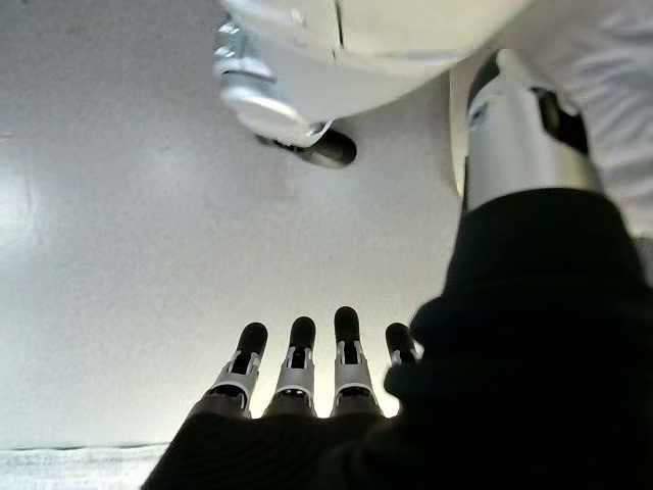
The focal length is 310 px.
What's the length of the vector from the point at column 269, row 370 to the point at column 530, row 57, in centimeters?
64.5 centimetres.

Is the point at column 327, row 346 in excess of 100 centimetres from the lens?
No.

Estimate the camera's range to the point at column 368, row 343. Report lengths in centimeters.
66.0 centimetres.

